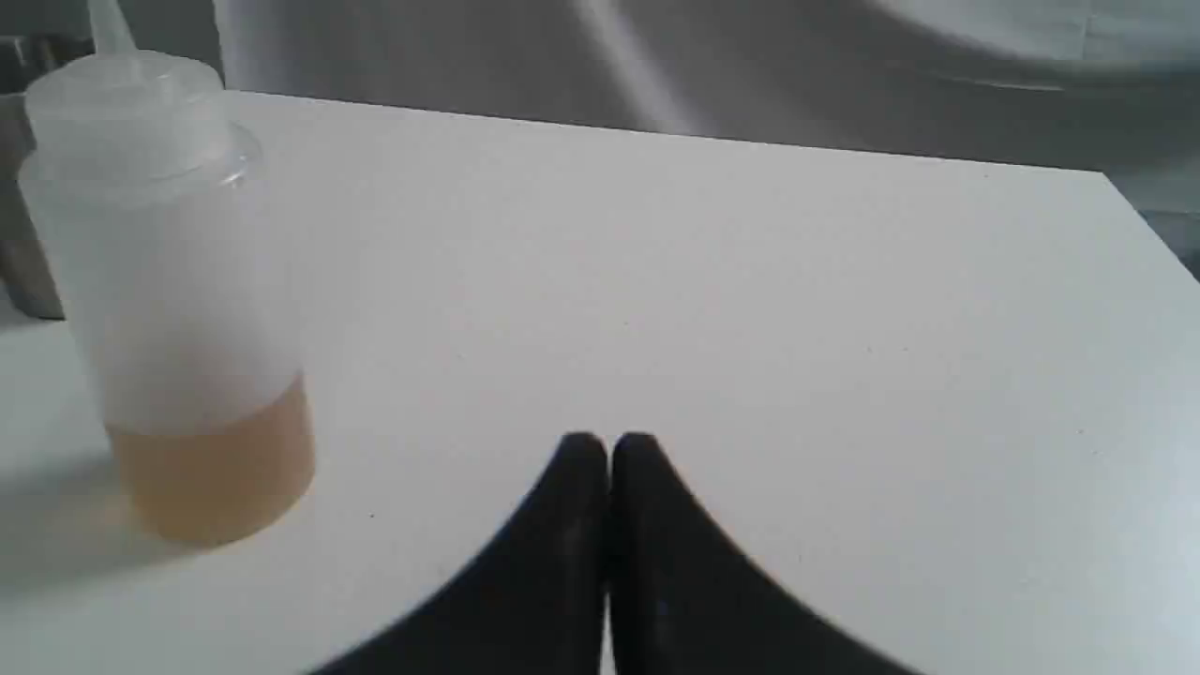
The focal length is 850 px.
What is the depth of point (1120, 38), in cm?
120.9
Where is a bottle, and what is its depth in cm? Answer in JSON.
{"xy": [177, 310], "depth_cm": 27.2}
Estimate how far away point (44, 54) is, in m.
0.428
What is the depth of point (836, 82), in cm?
127.3
